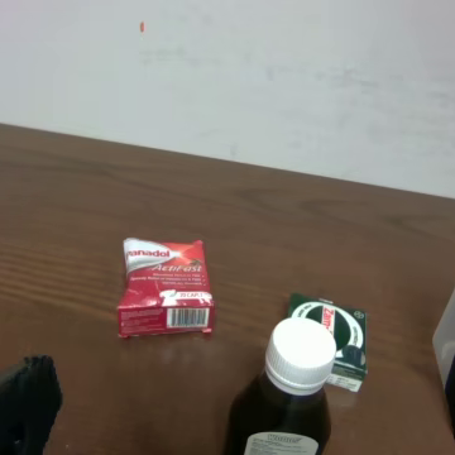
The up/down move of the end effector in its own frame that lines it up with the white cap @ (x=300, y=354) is 5.3 centimeters down.
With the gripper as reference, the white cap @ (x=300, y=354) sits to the right.
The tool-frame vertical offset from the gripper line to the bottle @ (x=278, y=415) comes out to 8.7 centimeters down.
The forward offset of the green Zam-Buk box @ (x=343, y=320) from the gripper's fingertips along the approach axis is 18.4 centimeters.
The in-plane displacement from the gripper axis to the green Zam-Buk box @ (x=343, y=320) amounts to 7.7 centimeters to the right and 13.2 centimeters down.
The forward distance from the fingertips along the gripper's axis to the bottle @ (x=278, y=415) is 6.0 centimeters.
